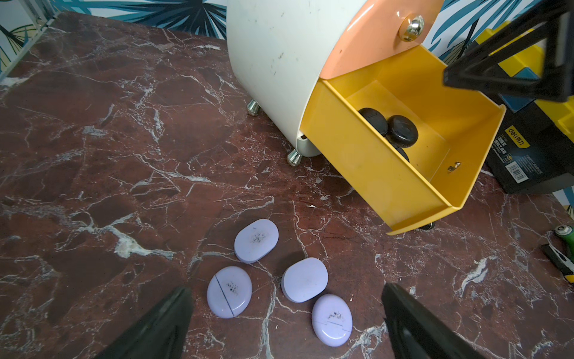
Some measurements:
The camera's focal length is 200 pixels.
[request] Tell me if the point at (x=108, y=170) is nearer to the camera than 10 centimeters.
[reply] nope
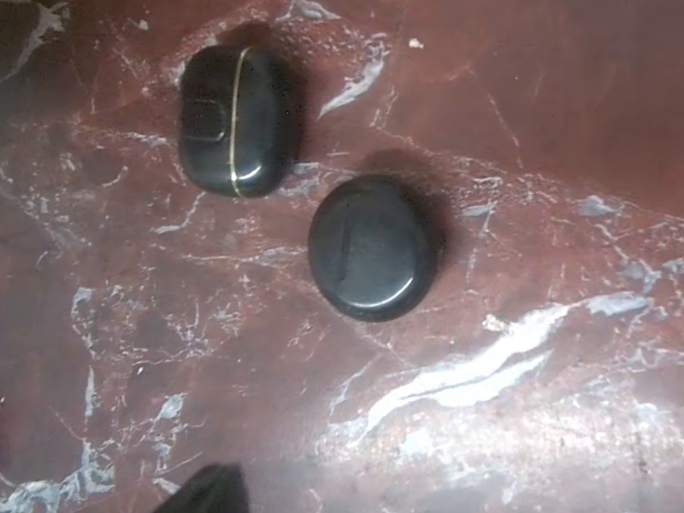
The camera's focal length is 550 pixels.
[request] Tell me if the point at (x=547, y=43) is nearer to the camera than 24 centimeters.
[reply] yep
